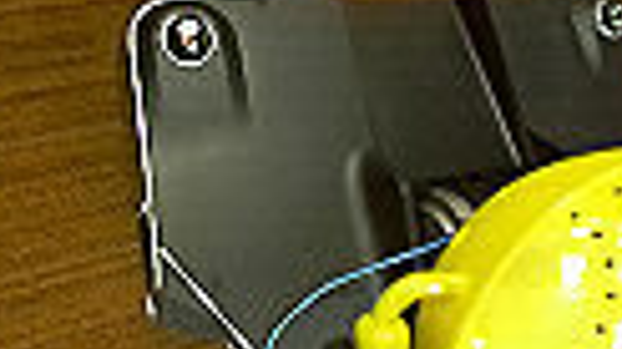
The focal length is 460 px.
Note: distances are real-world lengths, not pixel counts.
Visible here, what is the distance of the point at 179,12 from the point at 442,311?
0.392 metres

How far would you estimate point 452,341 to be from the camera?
12.0 cm

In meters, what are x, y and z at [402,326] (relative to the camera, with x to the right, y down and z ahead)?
(0.023, 0.038, 0.118)

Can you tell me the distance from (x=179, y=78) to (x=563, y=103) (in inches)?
17.60

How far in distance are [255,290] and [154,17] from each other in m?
0.269

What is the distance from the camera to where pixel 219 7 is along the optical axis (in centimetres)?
45.0

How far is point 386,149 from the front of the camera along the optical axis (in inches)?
19.27

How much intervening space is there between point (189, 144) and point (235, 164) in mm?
45

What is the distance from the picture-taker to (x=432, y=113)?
0.530m

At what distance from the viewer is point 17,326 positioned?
2.094ft

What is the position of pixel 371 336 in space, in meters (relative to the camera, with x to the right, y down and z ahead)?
(0.015, 0.040, 0.116)

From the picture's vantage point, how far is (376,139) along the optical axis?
0.487 meters

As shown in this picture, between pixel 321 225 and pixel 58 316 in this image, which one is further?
pixel 58 316

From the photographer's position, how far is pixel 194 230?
1.326ft

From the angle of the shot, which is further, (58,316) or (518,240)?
(58,316)

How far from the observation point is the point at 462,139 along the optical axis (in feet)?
1.737

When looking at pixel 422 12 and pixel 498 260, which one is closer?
pixel 498 260

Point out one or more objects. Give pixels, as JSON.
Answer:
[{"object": "yellow bowl", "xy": [594, 265]}]
